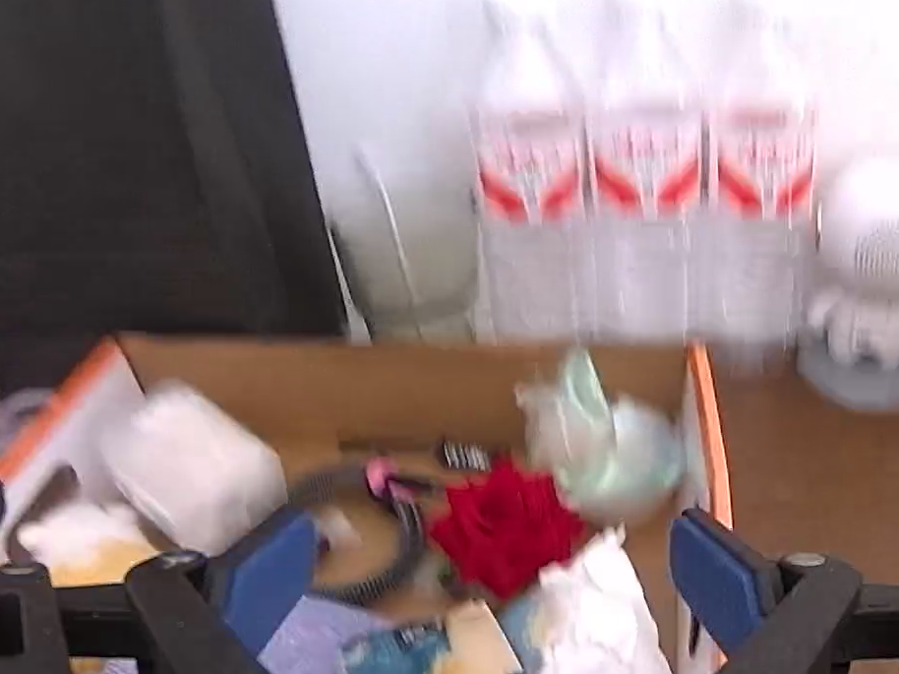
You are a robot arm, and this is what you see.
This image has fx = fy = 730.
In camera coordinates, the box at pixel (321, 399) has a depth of 39 centimetres.
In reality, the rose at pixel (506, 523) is 5 centimetres wide.
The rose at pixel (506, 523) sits 29 centimetres from the camera.
